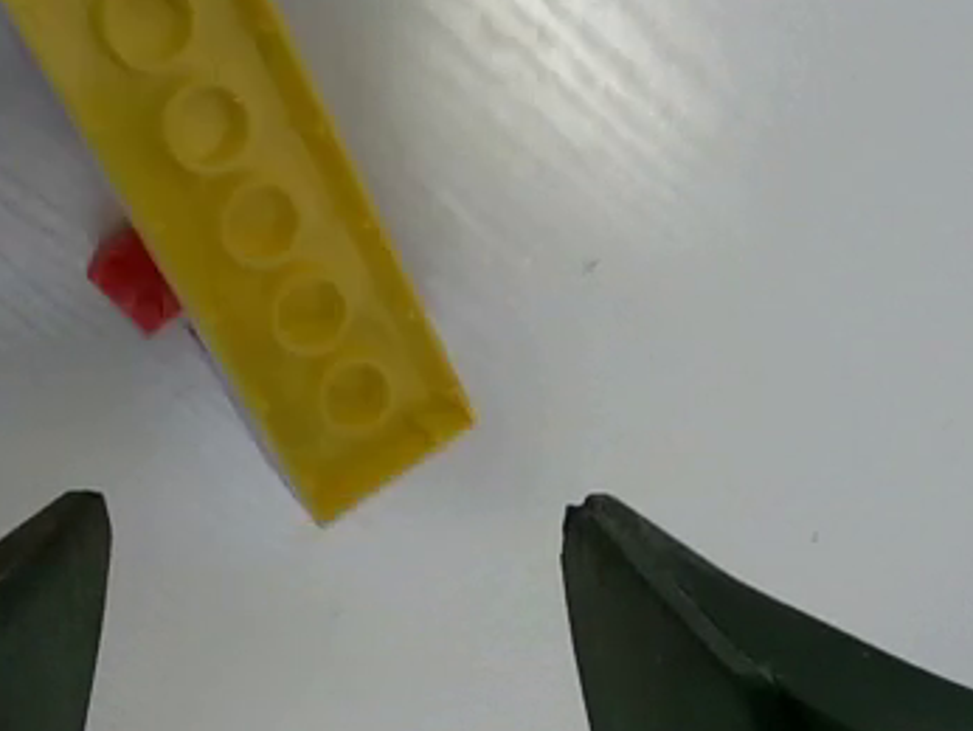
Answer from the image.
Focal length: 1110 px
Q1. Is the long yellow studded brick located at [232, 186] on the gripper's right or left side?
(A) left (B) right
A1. A

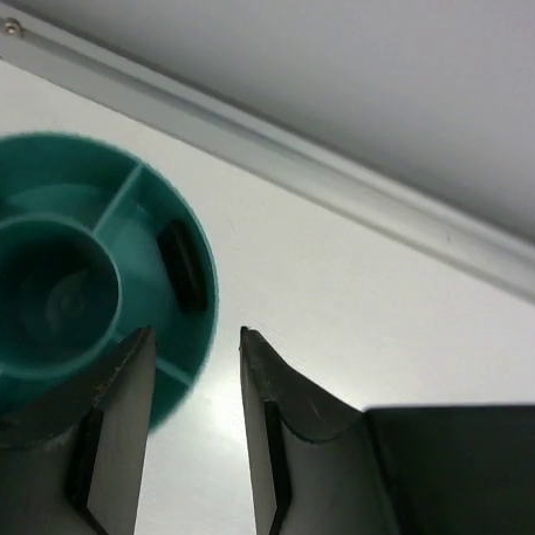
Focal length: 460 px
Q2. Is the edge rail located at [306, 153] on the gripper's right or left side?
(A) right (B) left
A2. A

